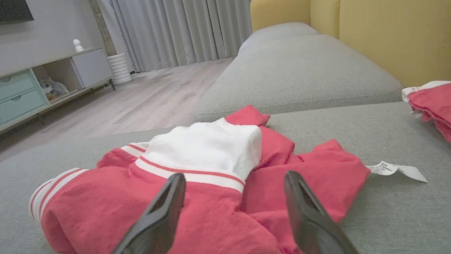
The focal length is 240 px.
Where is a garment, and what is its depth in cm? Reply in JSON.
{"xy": [234, 157], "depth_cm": 22.5}
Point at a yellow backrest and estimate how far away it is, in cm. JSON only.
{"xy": [444, 19], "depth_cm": 46.2}
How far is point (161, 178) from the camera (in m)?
0.235
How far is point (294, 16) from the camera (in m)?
2.418
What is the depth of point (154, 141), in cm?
28.3
